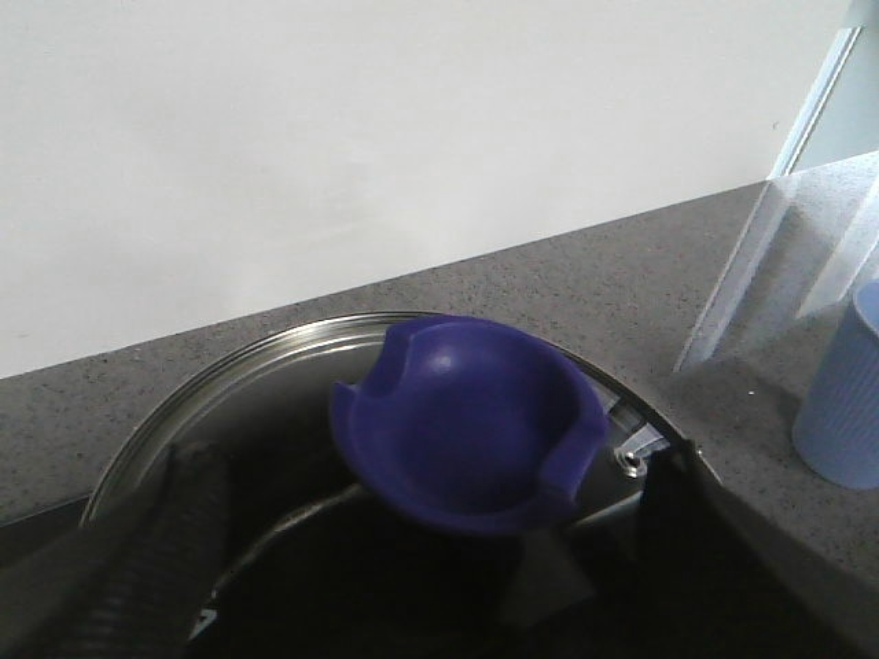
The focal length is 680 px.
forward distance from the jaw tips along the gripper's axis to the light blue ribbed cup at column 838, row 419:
9 inches
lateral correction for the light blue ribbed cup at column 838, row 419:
right
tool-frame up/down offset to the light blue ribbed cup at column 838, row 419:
down 5 inches
